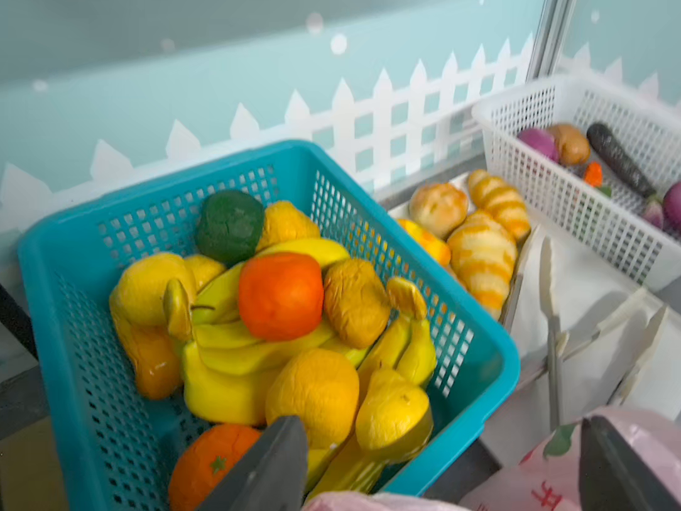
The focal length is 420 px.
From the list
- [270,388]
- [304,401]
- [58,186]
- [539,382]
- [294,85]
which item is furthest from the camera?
[294,85]

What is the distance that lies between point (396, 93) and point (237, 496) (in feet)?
1.75

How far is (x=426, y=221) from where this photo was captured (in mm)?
507

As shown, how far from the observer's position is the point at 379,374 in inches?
13.53

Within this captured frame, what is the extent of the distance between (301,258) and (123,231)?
0.592 ft

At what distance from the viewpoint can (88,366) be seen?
14.08 inches

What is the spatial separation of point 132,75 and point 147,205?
4.47 inches

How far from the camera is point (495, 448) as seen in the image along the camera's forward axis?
0.35 metres

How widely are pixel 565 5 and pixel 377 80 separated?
353 mm

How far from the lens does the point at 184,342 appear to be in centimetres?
34.1

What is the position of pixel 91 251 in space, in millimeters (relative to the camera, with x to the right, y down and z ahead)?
(-214, -8, 443)

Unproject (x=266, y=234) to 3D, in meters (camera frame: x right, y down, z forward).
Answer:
(-0.071, -0.023, 0.469)

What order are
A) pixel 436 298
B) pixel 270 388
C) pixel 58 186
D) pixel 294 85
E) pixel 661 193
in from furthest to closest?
pixel 661 193
pixel 294 85
pixel 58 186
pixel 436 298
pixel 270 388

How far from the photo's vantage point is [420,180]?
0.62 m

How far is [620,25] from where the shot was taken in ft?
1.73

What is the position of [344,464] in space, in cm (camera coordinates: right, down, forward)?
(0.8, 13.9, 33.2)

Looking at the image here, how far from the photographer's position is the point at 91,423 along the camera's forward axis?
0.31 metres

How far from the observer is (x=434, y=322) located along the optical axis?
0.37 m

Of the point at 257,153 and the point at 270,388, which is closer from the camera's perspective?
the point at 270,388

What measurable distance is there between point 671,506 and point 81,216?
0.46m

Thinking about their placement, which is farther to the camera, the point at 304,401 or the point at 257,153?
the point at 257,153

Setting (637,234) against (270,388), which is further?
(637,234)

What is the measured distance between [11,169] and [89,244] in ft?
0.26
